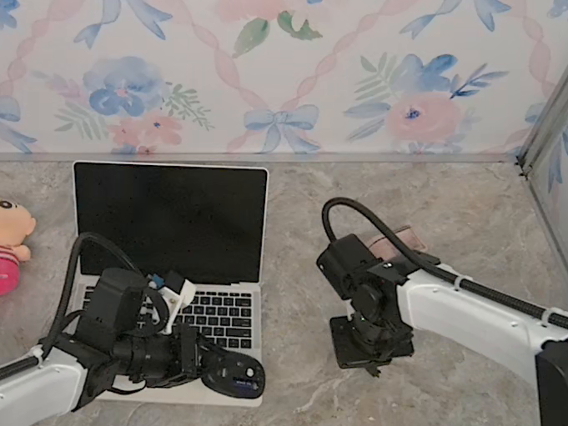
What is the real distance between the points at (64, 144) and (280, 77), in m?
0.440
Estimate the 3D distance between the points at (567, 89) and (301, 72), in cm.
47.1
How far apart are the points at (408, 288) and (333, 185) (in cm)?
55.6
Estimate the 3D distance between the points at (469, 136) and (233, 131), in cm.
46.7
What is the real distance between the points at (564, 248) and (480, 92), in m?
0.329
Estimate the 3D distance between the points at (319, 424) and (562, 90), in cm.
74.5
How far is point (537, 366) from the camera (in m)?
0.497
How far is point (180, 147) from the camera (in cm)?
124.6
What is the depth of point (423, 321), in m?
0.647
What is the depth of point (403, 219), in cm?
113.6
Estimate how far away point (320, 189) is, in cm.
118.2
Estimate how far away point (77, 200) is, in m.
0.983
